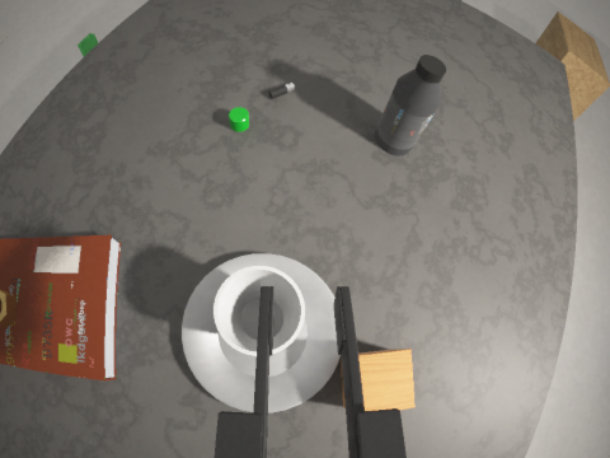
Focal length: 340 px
what is distance between the surface at (587, 354) and the plate @ (286, 367)
Answer in inches. Roughly is fine. Don't use digits.

seventy-four inches

what is distance between the block @ (386, 379) and the cup @ (244, 308)
Answer in inches. Roughly is fine. Don't use digits.

six inches

what is distance between the cylinder @ (239, 118) and the plug @ (281, 90)
Answer in inches. Roughly is fine. Don't use digits.

three inches

what is distance between the bottle @ (411, 106) and the book @ (48, 304)
Answer in inches. Roughly is fine. Don't use digits.

seventeen inches

what is distance between the surface at (550, 31) and the surface at (328, 299)
Answer in inches. Roughly is fine. Don't use digits.

seventy-five inches

what is distance between the surface at (478, 313) and the surface at (248, 199)
Answer in inches. Roughly is fine. Don't use digits.

twelve inches

How far from the camera would you say the bottle @ (411, 106) is? Answer in inches. Roughly is fine. Don't use digits.

thirteen inches

